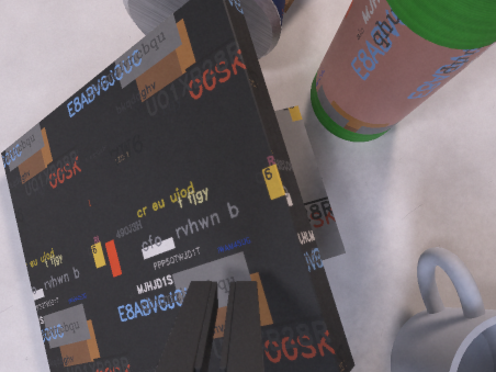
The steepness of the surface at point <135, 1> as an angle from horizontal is 90 degrees.
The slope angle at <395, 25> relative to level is 90 degrees.
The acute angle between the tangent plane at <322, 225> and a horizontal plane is 0 degrees.
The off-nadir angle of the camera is 14 degrees.
